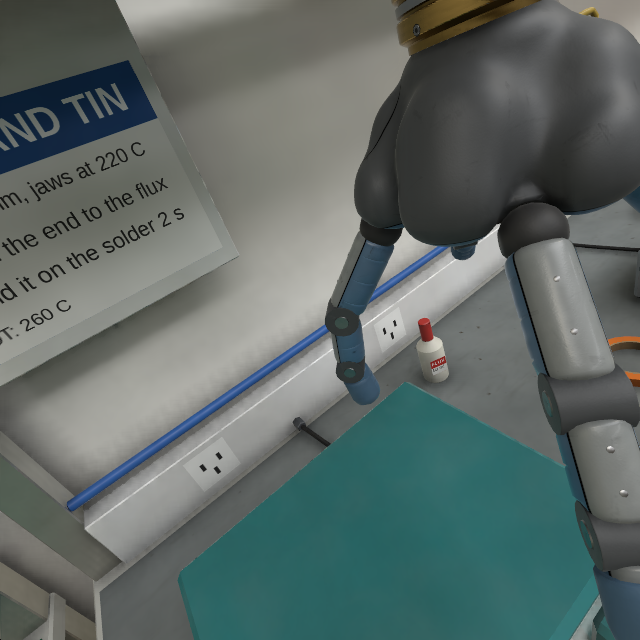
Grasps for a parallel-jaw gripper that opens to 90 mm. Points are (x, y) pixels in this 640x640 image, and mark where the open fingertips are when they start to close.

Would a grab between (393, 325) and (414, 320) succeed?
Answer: No

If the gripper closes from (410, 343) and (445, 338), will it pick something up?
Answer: Yes

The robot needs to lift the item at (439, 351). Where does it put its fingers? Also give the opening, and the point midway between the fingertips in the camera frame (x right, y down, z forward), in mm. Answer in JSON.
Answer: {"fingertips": [[409, 344], [446, 336]], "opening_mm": 52, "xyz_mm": [155, 30, 530]}

